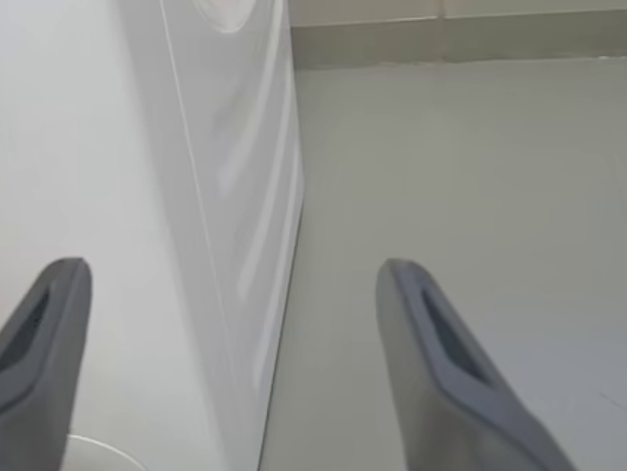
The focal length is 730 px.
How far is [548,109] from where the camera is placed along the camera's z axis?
0.883 metres

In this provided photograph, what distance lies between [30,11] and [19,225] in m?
0.113

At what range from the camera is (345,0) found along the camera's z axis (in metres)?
0.976

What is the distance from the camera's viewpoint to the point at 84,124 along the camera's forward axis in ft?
0.933

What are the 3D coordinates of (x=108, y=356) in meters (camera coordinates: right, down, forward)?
(-0.110, 0.064, 0.382)

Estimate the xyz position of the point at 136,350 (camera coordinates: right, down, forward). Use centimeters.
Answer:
(-9.3, 6.0, 37.7)

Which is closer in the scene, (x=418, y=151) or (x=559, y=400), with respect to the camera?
(x=559, y=400)

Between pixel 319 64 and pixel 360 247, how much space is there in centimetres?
35.9

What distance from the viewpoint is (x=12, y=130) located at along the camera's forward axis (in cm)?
28.9

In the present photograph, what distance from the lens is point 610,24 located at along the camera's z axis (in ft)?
3.020

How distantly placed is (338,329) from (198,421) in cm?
24.9

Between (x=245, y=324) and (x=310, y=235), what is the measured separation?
0.895 feet

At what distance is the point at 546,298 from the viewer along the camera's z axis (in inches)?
26.12

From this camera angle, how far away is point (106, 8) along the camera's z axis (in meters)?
0.252

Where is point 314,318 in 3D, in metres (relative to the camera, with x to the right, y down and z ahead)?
(-0.001, 0.072, 0.659)

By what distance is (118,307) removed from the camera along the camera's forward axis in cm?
35.6

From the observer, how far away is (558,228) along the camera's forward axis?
73.0 cm

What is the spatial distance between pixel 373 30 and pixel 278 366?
1.662 ft

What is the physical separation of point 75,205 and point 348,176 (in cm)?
52.1
